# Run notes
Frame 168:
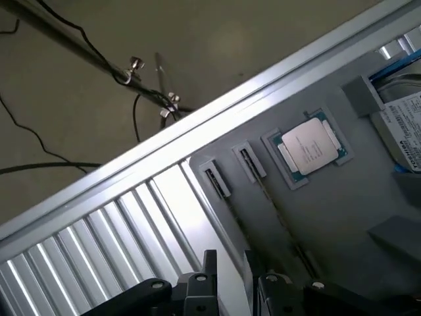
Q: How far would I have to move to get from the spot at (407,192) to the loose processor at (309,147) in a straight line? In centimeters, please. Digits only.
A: 9.6
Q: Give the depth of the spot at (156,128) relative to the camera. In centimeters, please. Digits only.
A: 111.5
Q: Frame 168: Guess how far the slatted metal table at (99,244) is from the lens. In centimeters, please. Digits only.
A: 27.7
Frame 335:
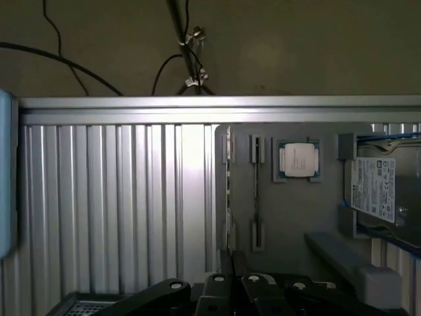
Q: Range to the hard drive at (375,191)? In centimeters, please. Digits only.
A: 26.6
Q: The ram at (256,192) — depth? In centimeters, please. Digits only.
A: 32.9
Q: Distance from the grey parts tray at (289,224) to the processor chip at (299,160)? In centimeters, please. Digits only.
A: 8.6
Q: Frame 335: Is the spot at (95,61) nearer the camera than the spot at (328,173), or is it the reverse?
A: spot at (328,173)
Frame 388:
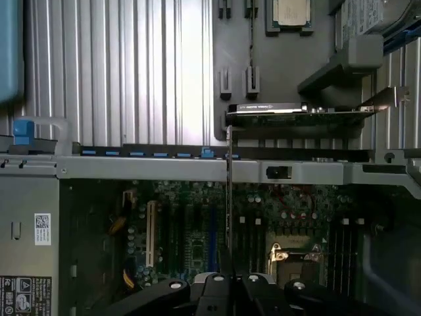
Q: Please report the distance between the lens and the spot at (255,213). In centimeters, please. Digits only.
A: 35.1
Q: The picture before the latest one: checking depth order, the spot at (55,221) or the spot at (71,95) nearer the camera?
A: spot at (55,221)
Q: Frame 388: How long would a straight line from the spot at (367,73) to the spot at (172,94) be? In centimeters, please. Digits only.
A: 23.8
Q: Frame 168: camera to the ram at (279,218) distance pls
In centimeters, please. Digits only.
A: 24.5
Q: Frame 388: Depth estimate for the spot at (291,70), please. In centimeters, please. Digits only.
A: 35.5
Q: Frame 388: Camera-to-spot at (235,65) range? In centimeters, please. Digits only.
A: 35.5
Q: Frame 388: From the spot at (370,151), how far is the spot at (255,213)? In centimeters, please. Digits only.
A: 16.3
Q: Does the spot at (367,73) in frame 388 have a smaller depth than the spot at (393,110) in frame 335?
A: yep
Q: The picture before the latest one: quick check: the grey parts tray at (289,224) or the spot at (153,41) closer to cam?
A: grey parts tray at (289,224)
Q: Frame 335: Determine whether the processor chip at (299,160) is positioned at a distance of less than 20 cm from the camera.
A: nope
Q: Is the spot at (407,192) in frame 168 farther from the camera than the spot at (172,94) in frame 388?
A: nope
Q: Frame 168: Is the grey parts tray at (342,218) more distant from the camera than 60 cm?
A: nope
